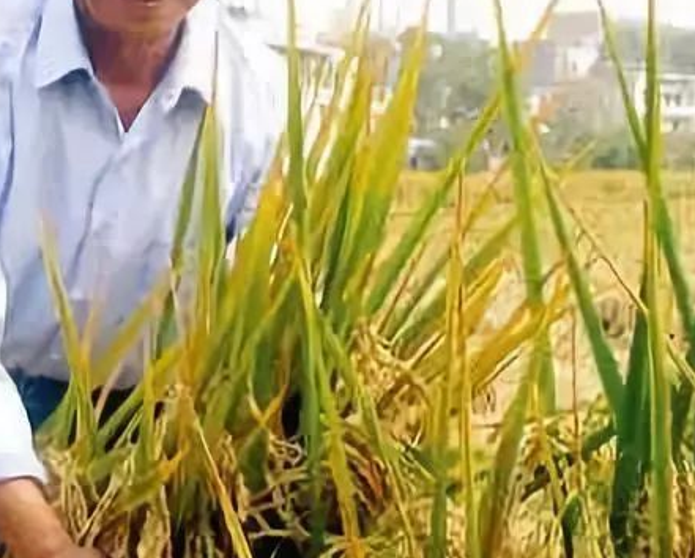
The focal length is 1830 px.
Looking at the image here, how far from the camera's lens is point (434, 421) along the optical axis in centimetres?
135

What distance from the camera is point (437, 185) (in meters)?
1.48

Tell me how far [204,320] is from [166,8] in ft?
1.38

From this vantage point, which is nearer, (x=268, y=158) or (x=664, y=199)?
(x=664, y=199)

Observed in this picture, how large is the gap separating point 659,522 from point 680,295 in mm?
177

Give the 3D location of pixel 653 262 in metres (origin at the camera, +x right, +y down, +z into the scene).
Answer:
(0.21, -0.01, 1.28)

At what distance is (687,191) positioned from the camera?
1359 millimetres

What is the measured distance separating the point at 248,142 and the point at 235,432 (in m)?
0.45

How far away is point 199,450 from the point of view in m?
1.34

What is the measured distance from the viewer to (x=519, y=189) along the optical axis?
51.8 inches

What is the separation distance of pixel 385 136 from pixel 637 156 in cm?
22

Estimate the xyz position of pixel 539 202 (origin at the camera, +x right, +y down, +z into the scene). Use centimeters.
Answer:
(15, -6, 138)

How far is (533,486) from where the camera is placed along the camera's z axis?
137cm

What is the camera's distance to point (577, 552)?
124 cm

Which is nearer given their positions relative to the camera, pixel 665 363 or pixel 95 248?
pixel 665 363

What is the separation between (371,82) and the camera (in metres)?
1.49

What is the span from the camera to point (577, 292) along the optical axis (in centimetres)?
131

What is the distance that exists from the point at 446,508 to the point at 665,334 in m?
0.20

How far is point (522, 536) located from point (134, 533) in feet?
0.97

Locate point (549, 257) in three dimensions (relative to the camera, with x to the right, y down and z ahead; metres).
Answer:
(0.16, -0.02, 1.44)
